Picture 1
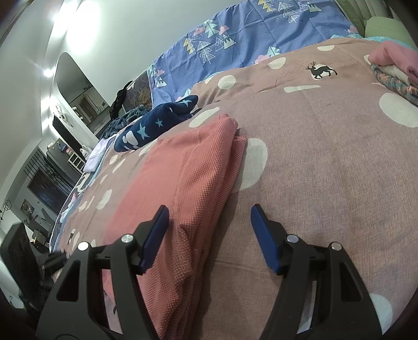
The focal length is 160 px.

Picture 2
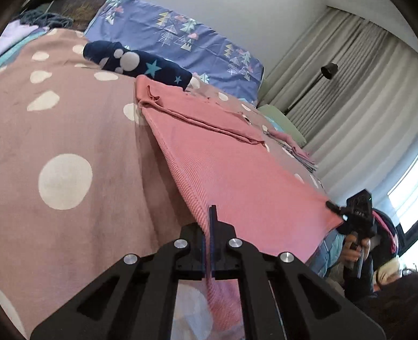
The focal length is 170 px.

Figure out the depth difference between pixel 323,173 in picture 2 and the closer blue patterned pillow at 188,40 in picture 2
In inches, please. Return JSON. {"result_in": 8.8}
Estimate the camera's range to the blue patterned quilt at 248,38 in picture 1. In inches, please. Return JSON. {"result_in": 26.6}
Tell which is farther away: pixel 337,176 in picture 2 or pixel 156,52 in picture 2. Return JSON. {"result": "pixel 337,176 in picture 2"}
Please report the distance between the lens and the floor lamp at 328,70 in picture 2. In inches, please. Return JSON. {"result_in": 33.9}
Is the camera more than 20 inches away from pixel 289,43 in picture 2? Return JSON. {"result": true}
